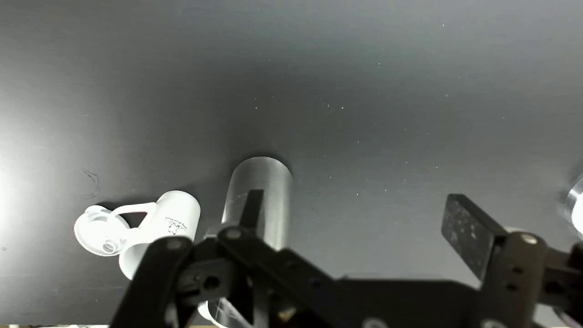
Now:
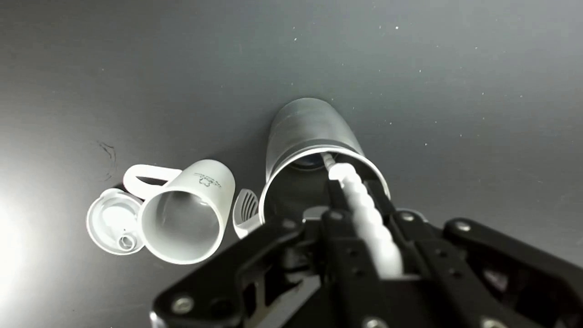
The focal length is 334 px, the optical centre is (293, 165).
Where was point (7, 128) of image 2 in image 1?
[0, 152]
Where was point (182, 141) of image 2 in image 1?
[156, 175]
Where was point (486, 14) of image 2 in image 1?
[418, 105]
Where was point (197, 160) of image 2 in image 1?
[169, 190]
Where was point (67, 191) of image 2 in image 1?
[56, 204]
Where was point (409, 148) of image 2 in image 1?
[344, 196]
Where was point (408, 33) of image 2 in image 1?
[352, 112]
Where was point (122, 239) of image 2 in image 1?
[105, 245]
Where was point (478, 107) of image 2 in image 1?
[403, 171]
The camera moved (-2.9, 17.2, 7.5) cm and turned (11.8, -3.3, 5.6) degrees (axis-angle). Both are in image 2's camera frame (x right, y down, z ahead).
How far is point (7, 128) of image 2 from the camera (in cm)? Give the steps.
Match in image 1: (0, 152)
Lens distortion: small
Without the rotation = (0, 152) rotated by (-11.8, 3.3, -5.6) degrees = (30, 247)
Shift in y = 247 - 128 = 119 px
Pixels from centre = 247 - 165 = 82 px
Depth = (focal length * move down - pixels from centre * move ahead) / shift = (334 * 17.2 - 82 * 7.5) / 119 = (5744.8 - 615) / 119 = 5129.8 / 119 = 43.1 cm
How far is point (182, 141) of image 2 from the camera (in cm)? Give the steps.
Match in image 1: (156, 175)
Lens distortion: small
Without the rotation = (156, 175) rotated by (-11.8, 3.3, -5.6) degrees = (179, 257)
Shift in y = 257 - 141 = 116 px
Pixels from centre = 257 - 165 = 92 px
Depth = (focal length * move down - pixels from centre * move ahead) / shift = (334 * 17.2 - 92 * 7.5) / 116 = (5744.8 - 690) / 116 = 5054.8 / 116 = 43.6 cm
